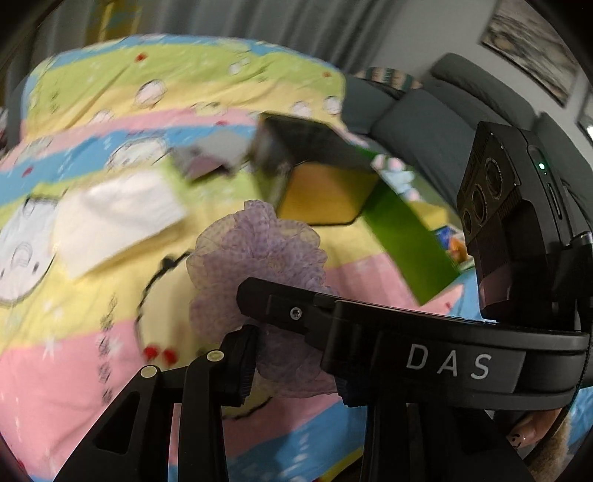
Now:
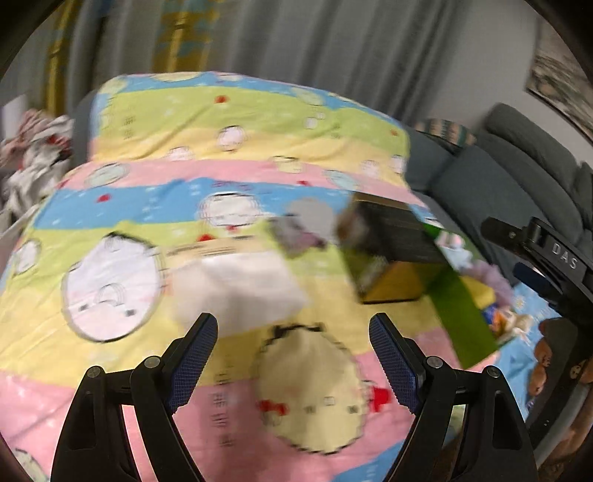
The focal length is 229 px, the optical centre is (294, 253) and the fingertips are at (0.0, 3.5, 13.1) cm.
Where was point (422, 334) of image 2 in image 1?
[360, 261]
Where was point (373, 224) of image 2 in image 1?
[277, 133]
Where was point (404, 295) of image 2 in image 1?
[333, 218]
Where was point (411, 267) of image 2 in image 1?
[327, 173]
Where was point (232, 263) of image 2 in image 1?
[113, 187]
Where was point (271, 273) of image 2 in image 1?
[150, 189]
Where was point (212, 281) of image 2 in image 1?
[91, 208]
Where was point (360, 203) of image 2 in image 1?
[266, 119]
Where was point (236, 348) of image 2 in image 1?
[121, 286]
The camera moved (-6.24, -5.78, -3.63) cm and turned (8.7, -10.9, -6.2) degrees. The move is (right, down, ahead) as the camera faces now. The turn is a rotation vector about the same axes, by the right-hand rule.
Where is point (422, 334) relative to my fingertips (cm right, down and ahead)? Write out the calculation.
In image 1: (360, 261)
Lens distortion: too large to triangulate
Depth by eye ≈ 27.8 cm
Right of the camera ≈ 18.6 cm
Down from the camera ≈ 11.7 cm
Offset = (right, down, depth) - fingertips = (18.6, 11.7, 27.8) - (0.0, 3.5, 13.1) = (18.6, 8.2, 14.7) cm
Between the fingers? no
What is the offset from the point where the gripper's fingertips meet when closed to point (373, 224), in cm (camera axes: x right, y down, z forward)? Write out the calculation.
In image 1: (277, 133)
Lens distortion: too large to triangulate
Depth by eye ≈ 28.3 cm
Right of the camera ≈ 10.3 cm
Down from the camera ≈ -3.8 cm
Offset = (right, down, depth) - fingertips = (10.3, -3.8, 28.3) - (0.0, 3.5, 13.1) = (10.3, -7.3, 15.2) cm
Between the fingers? no
